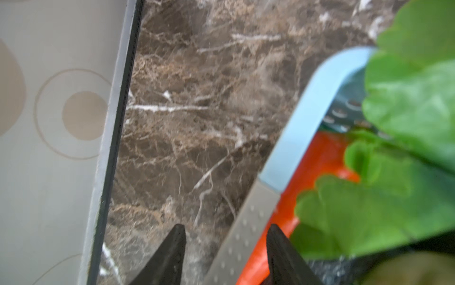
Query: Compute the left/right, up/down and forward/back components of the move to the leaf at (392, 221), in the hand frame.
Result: right by 6 cm, up by 4 cm, back by 2 cm
